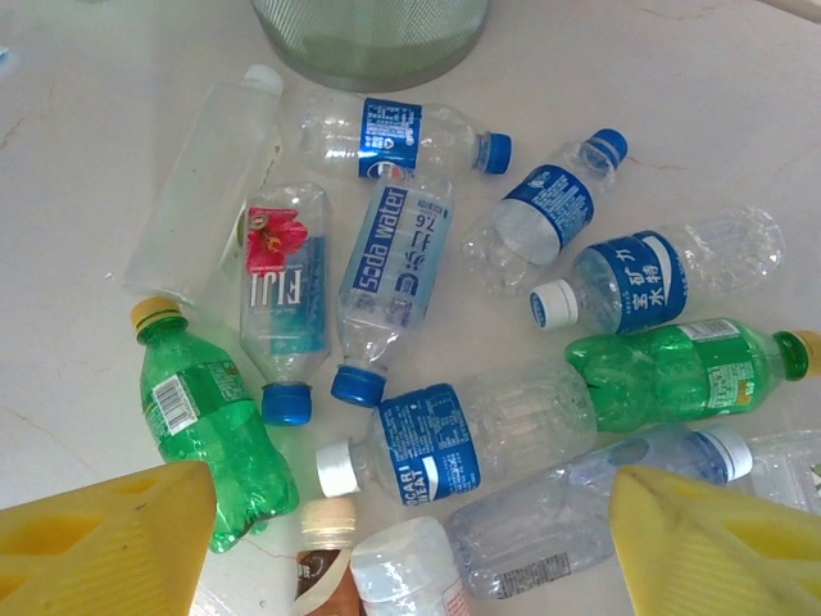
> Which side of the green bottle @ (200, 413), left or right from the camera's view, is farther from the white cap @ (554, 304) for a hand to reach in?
left
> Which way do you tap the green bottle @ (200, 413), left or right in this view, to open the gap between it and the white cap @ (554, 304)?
left
